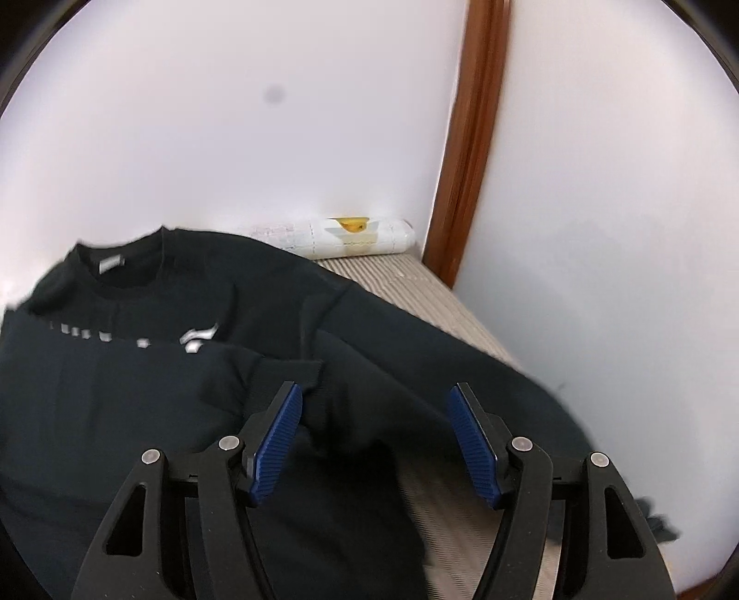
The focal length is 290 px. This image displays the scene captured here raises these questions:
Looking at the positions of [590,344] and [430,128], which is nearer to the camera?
[590,344]

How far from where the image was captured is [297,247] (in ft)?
1.223

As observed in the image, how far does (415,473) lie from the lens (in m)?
0.184

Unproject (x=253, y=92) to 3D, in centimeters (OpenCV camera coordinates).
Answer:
(-15.5, -28.3, 25.6)

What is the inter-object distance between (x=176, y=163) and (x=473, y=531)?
1.616 feet

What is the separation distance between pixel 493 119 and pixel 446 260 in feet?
0.958

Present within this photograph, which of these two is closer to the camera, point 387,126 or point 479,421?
point 479,421

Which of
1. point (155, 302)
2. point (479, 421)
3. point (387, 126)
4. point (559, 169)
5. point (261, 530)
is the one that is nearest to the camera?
point (479, 421)

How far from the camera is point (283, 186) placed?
36.1cm

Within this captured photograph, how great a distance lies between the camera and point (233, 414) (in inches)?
7.14

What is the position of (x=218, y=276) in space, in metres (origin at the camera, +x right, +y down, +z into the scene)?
(-0.183, -0.044, 0.296)

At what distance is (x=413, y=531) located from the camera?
0.145 metres

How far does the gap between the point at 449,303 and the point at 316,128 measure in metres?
0.307

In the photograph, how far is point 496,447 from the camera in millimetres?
70

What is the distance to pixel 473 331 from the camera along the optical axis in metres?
0.333

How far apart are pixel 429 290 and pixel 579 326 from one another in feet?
0.759

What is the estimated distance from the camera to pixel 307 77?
274 millimetres

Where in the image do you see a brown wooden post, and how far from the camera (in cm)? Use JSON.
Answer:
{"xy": [471, 139], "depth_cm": 40.3}
